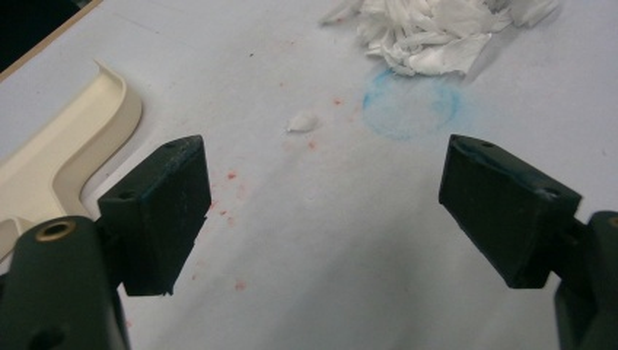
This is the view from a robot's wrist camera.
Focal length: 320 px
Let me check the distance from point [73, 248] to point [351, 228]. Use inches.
In the real scene, point [73, 248] and point [351, 228] are separated by 3.8 inches, point to point.
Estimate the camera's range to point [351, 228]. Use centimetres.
The camera sees point [351, 228] at a depth of 13.4 centimetres.
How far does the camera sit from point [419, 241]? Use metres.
The estimated depth of point [419, 241] from the camera is 0.123 metres.
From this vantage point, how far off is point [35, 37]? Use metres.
The estimated depth of point [35, 37] from the camera is 1.299 metres.
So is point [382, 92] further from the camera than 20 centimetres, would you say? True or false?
False
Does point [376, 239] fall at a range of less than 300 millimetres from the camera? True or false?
True
